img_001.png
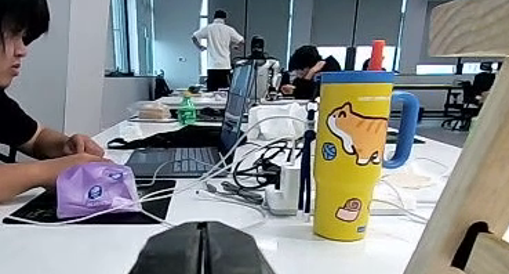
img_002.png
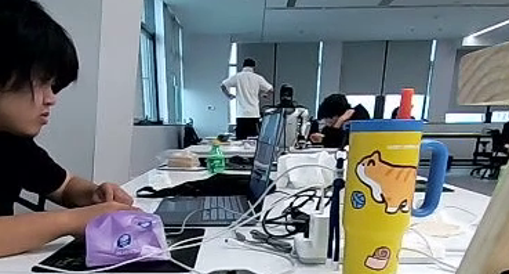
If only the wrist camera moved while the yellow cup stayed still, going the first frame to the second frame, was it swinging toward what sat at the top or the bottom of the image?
the top
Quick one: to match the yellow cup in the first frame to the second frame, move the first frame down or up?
down
